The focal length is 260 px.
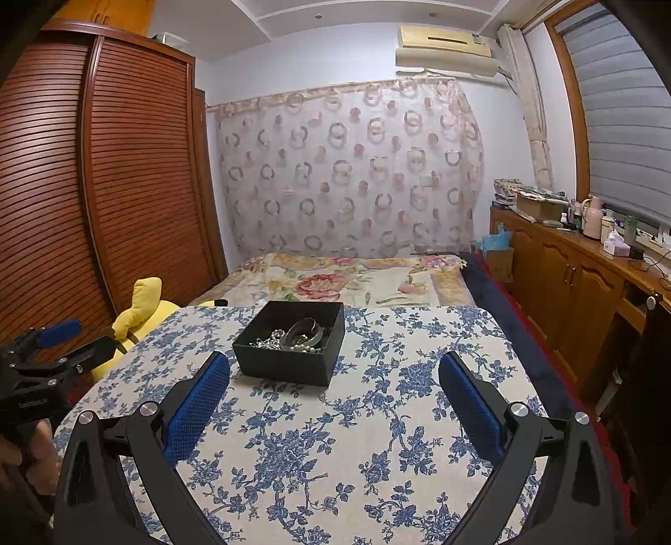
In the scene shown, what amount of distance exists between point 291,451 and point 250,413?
0.257 feet

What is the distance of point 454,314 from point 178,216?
1280mm

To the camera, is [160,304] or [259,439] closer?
[259,439]

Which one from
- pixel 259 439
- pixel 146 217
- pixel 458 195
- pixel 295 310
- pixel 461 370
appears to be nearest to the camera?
pixel 461 370

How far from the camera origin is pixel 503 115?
153.9cm

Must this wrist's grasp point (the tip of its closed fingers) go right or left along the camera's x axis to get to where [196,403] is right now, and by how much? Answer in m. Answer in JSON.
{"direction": "left", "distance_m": 0.053}

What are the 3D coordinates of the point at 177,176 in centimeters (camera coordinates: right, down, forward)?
(-80.6, -54.5, 106.6)

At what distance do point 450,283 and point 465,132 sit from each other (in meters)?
1.459

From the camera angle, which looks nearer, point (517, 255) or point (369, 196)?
point (517, 255)

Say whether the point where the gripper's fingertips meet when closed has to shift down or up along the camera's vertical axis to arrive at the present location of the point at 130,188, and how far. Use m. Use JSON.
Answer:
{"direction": "up", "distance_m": 0.427}

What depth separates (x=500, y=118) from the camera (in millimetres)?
1559

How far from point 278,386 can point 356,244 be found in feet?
6.560

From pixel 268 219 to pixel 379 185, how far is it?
1028mm

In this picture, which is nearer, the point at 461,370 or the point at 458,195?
the point at 461,370

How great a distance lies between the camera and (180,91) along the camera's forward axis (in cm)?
92.1

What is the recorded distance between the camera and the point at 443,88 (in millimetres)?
1554

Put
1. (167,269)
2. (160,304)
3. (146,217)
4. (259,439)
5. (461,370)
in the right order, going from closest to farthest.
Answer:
1. (461,370)
2. (259,439)
3. (160,304)
4. (146,217)
5. (167,269)

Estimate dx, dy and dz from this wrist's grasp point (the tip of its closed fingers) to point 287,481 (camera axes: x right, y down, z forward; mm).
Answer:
(-46, 155, 63)

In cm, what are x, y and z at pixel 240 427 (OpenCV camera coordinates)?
(-11.0, 17.0, 25.6)

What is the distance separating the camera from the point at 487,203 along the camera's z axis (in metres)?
1.915

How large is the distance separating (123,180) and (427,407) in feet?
3.950

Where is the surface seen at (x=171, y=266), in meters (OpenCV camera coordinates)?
(-0.790, -0.081, 1.078)

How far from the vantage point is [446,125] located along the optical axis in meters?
1.688

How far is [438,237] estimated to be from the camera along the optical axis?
208.4cm

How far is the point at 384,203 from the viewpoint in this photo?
2.066 meters

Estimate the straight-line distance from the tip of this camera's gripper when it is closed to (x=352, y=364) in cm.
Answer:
23.4

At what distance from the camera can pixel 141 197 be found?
2.758 feet
